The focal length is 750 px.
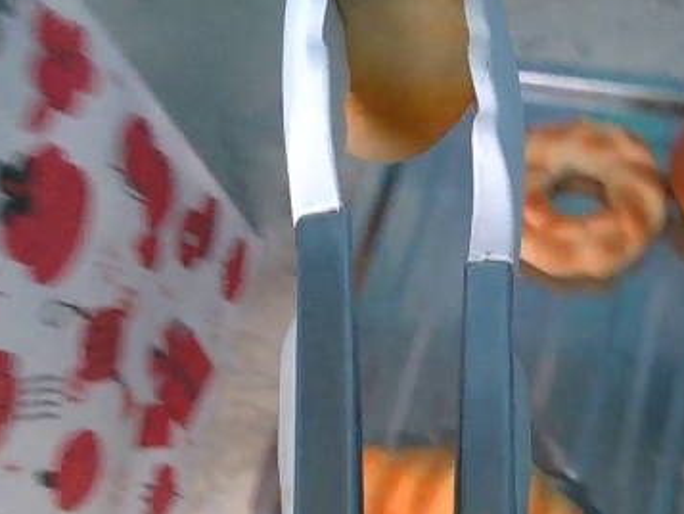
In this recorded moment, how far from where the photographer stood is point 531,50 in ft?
1.74

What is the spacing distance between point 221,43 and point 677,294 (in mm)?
385

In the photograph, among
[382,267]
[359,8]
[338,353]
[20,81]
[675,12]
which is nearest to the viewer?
[338,353]

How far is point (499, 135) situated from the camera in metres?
0.11

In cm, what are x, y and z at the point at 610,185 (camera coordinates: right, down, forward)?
(16.1, -4.3, 44.5)

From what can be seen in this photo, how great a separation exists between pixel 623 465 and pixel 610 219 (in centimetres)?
13.9

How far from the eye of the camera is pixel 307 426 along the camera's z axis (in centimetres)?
8.3

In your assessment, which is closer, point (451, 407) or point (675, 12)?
point (451, 407)

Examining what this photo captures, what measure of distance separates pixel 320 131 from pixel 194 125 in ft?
1.59

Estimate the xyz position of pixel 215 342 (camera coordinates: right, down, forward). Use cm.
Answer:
(-7.6, 5.2, 46.0)

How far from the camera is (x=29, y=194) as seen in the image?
0.31 metres

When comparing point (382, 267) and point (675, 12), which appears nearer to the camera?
point (382, 267)

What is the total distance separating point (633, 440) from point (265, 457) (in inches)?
8.30

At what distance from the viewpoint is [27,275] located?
0.31m

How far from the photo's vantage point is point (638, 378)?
0.41m

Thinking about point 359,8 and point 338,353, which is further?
point 359,8

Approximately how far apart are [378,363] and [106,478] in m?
0.17

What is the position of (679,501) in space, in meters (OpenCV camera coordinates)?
(0.177, 0.128, 0.371)

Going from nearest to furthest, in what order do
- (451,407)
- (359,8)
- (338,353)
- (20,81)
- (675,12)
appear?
(338,353) < (359,8) < (20,81) < (451,407) < (675,12)

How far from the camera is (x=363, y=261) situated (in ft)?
1.59

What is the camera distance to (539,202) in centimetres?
44.5

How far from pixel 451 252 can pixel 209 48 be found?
0.26 metres

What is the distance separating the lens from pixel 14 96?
11.64 inches
